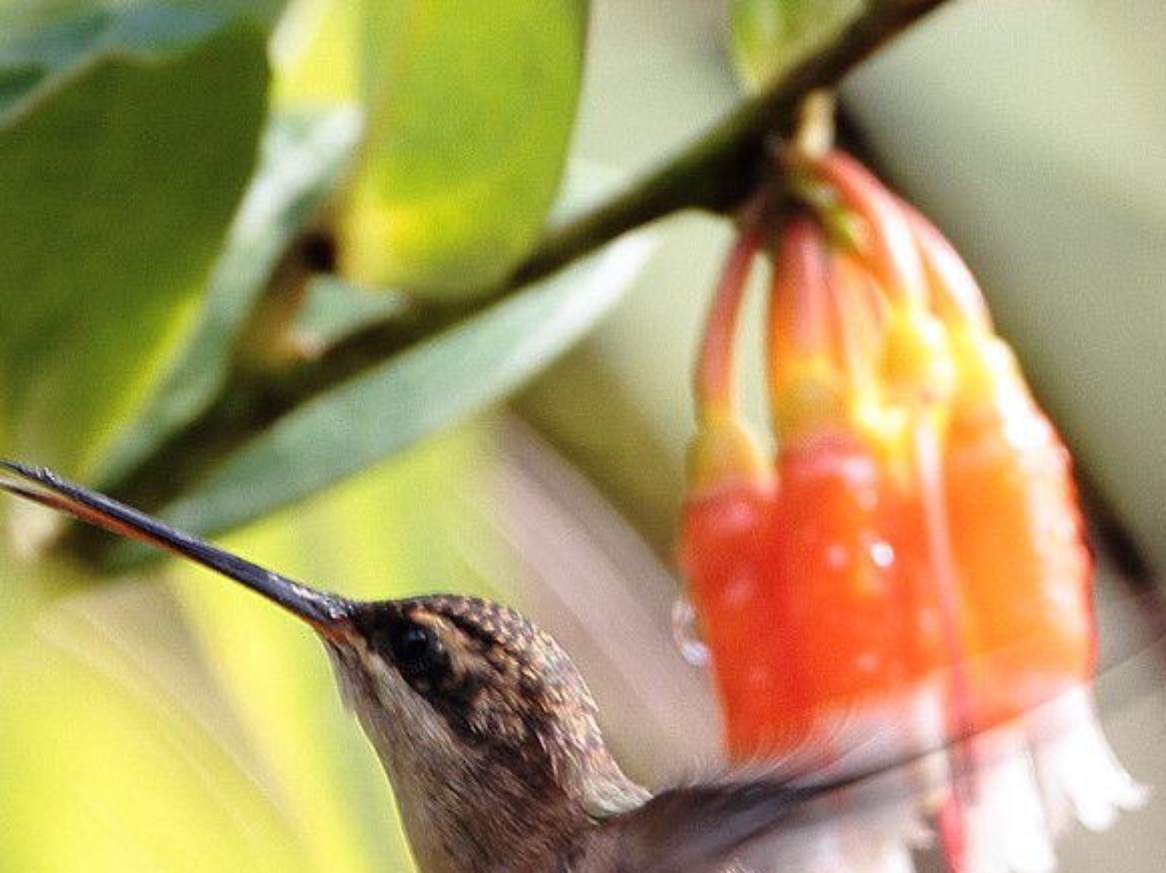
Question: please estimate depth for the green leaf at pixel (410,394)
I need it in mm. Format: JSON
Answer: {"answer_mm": 286}

